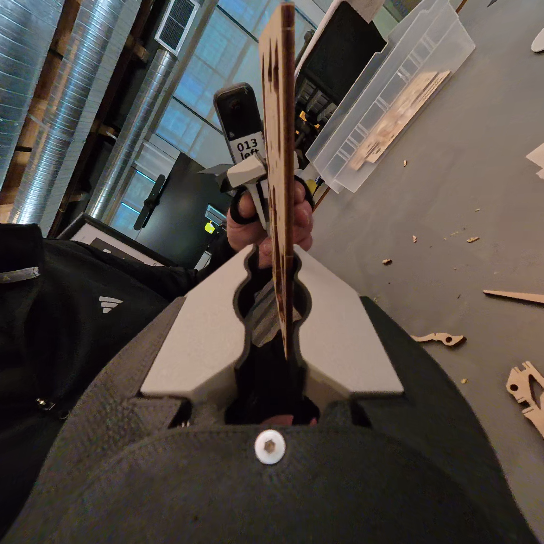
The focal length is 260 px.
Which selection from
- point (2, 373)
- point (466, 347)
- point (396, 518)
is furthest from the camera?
point (2, 373)

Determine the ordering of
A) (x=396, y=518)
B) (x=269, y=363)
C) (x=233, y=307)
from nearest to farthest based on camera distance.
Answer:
1. (x=396, y=518)
2. (x=233, y=307)
3. (x=269, y=363)

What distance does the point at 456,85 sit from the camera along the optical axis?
37.6 cm

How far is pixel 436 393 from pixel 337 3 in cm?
80.1

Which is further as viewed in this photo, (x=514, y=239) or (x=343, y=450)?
(x=514, y=239)

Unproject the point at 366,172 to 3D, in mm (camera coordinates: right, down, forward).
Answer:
(179, -188, 478)

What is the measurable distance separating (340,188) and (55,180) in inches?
149.07

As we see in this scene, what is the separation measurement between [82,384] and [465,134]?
48.0 centimetres

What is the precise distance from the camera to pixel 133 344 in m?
0.07

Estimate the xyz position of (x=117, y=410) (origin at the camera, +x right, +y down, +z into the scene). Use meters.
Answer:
(-0.035, 0.032, 0.059)

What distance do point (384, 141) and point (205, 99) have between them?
5071 millimetres

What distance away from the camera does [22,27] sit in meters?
1.91

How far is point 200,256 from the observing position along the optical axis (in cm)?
394.4

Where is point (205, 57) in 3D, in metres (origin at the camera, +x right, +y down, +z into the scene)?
(-1.100, -3.588, 4.239)

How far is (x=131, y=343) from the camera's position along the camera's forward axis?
0.248 feet

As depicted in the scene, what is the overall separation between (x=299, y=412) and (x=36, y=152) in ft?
12.60

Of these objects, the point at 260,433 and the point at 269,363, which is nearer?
the point at 260,433

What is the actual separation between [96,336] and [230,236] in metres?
0.18

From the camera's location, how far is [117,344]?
10.93 inches

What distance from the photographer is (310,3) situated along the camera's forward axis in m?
3.93

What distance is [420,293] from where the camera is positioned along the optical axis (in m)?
0.23

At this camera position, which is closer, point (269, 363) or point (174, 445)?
point (174, 445)

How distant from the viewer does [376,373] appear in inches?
2.66
